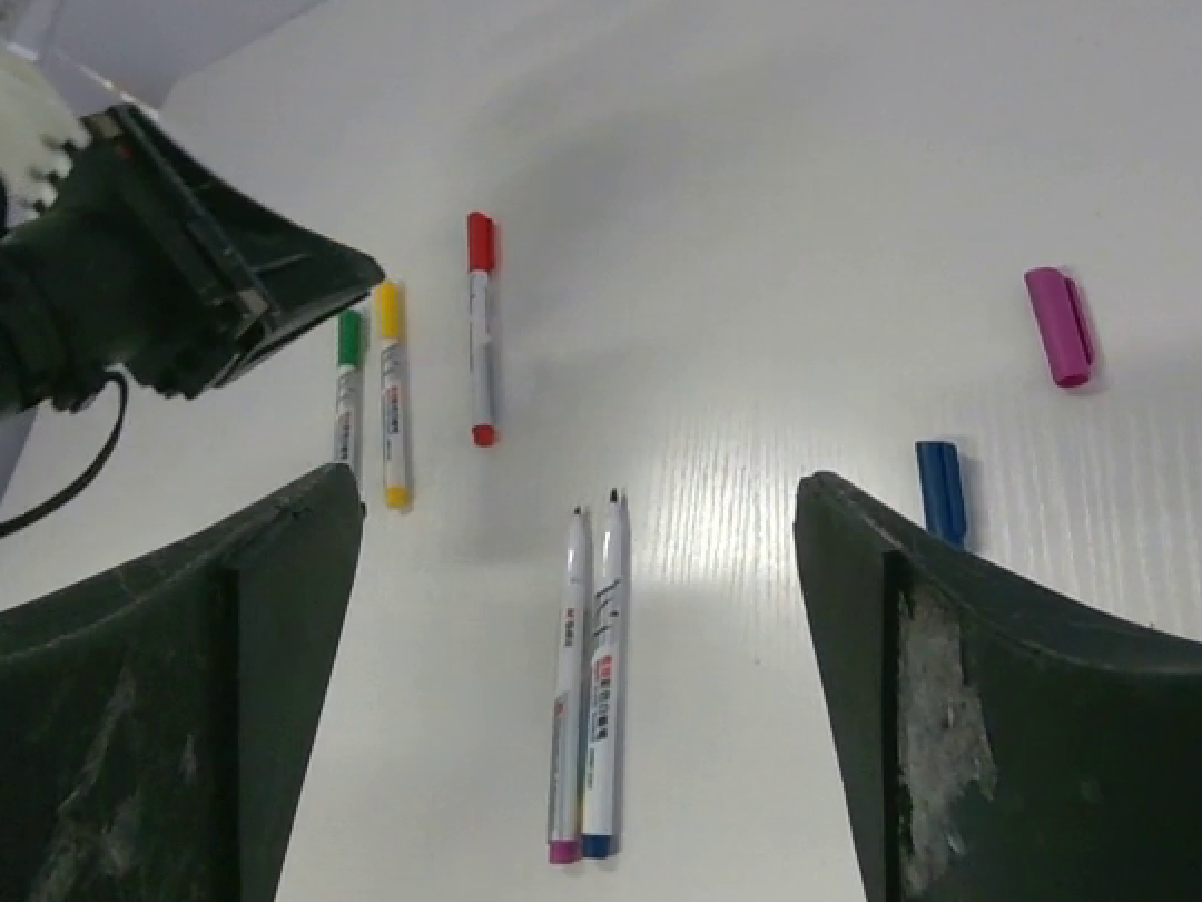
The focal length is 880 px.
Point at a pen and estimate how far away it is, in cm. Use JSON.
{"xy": [562, 834], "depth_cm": 30.8}
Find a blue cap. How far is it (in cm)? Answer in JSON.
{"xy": [938, 457], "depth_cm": 28.8}
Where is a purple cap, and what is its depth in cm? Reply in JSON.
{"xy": [1056, 306], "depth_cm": 28.8}
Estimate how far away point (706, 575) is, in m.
0.326
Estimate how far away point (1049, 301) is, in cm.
29.0
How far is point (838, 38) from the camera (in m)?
0.401
